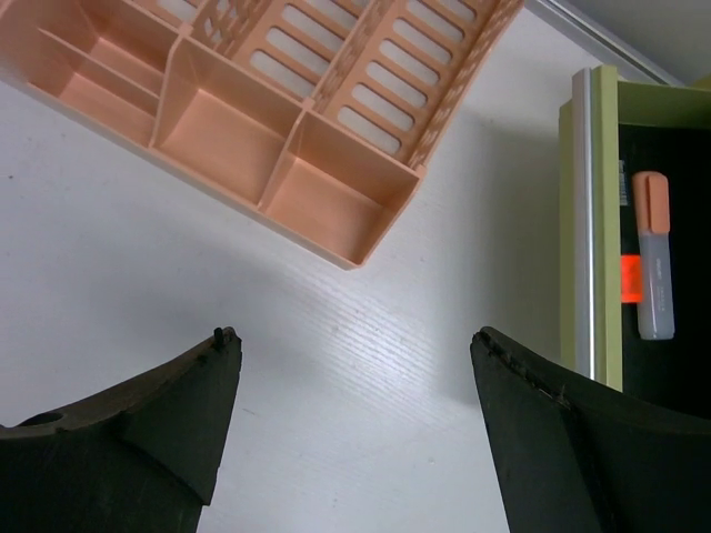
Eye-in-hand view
Prompt: I need the image direction: is the orange cap @ [650, 185] up or down from the silver strip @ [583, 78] in this shot?
Response: down

Prompt: Estimate the width of the orange cap @ [650, 185]: is it below 1.6 inches? True or false?
Response: True

